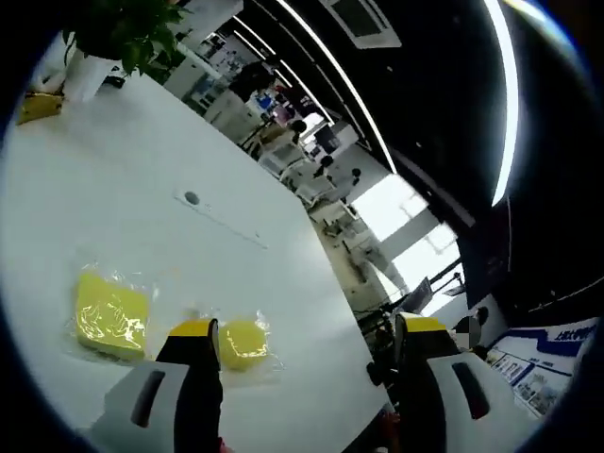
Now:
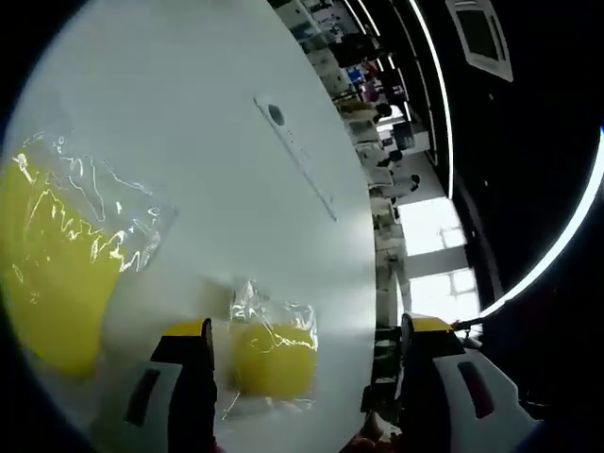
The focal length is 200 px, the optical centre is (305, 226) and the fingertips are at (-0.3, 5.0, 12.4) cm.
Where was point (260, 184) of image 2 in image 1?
[198, 250]
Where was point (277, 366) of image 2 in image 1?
[235, 355]
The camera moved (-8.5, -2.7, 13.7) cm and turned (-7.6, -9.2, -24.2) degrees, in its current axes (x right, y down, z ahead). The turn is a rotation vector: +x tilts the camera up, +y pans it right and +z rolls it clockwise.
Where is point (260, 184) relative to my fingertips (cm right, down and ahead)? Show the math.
Same point in image 1: (198, 250)
Lens distortion: too large to triangulate
Depth ≈ 22.1 cm
Right of the camera ≈ -5.1 cm
Down from the camera ≈ -4.8 cm
Offset = (right, down, depth) - fingertips = (-5.1, -4.8, 22.1) - (-0.3, 5.0, 12.4) = (-4.8, -9.8, 9.7) cm
Between the fingers? no
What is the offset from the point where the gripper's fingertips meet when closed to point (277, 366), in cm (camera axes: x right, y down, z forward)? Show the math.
Same point in image 1: (235, 355)
Lens distortion: too large to triangulate
Depth ≈ 13.0 cm
Right of the camera ≈ -2.2 cm
Down from the camera ≈ 11.2 cm
Offset = (right, down, depth) - fingertips = (-2.2, 11.2, 13.0) - (-0.3, 5.0, 12.4) = (-1.9, 6.2, 0.6) cm
Between the fingers? no
